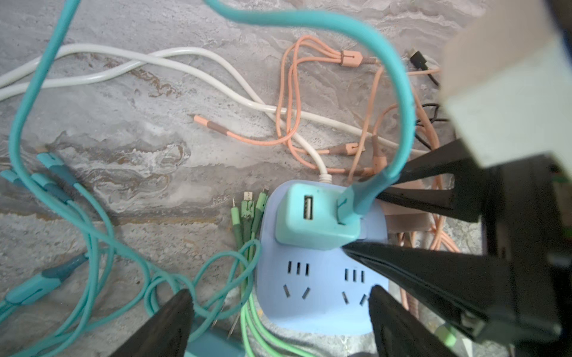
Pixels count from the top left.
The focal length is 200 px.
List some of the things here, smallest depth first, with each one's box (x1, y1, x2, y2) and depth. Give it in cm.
1. teal charging cable: [204, 0, 415, 224]; 8.7 cm
2. teal usb charger: [276, 183, 361, 250]; 10.2 cm
3. teal charging cable: [8, 0, 260, 357]; 13.8 cm
4. blue power strip: [256, 180, 388, 335]; 13.9 cm
5. green charging cable: [240, 186, 315, 357]; 15.3 cm
6. green charging cable: [231, 198, 244, 250]; 16.3 cm
7. green charging cable: [241, 192, 254, 241]; 16.8 cm
8. white power cord: [318, 173, 333, 184]; 17.0 cm
9. white power cord: [0, 44, 398, 183]; 18.9 cm
10. orange charging cable: [194, 35, 377, 176]; 22.4 cm

